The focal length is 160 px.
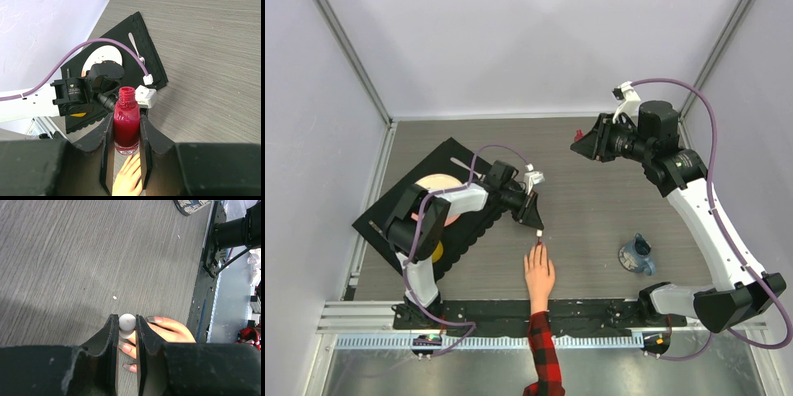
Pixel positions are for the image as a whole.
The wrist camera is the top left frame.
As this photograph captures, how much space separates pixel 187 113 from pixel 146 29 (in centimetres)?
35.6

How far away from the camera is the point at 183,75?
19.27 inches

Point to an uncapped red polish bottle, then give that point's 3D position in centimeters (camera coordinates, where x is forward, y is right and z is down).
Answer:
(126, 122), at (11.6, -0.3, 1.8)

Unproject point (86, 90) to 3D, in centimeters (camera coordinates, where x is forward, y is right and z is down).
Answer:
(36.8, -10.2, -1.7)

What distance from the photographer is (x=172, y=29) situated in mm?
554

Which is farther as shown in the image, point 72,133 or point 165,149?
point 72,133

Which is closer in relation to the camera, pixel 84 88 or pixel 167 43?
pixel 84 88

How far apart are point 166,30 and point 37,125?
0.743m

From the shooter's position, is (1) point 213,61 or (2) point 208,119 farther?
(1) point 213,61

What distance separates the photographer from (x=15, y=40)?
0.636 meters

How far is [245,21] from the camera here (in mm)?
442

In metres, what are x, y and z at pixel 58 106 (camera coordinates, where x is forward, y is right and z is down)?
(0.333, -0.152, 0.019)

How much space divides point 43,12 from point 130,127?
0.757m

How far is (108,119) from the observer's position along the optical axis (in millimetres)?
122

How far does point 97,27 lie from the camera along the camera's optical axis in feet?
2.520

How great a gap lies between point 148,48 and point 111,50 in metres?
0.165

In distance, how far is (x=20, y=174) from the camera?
1.17 inches

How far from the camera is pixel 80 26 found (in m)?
0.803
